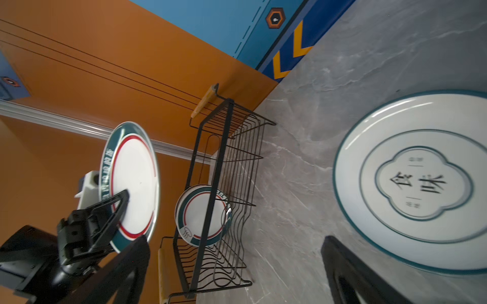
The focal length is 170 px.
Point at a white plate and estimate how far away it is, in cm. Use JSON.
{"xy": [410, 171], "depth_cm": 20.2}
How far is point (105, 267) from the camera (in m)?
0.07
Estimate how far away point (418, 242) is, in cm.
18.4
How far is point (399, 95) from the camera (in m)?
0.24
